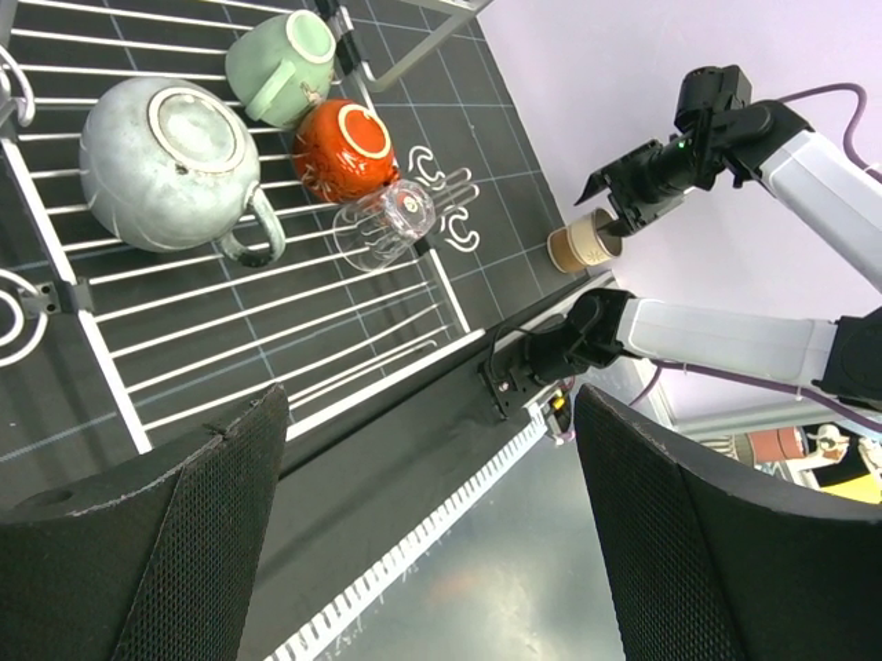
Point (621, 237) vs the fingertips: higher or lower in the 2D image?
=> higher
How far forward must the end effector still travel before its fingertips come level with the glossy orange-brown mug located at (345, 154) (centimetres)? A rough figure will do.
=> 30
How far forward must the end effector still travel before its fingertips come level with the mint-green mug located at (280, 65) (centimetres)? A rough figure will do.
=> 34
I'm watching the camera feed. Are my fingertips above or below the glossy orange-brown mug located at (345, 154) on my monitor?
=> below
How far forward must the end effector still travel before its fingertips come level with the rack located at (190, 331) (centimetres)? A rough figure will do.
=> 18
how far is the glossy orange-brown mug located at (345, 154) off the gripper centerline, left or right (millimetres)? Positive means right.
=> -70
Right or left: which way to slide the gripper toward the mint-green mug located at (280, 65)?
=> left
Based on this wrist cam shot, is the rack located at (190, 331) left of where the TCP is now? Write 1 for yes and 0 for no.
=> 1
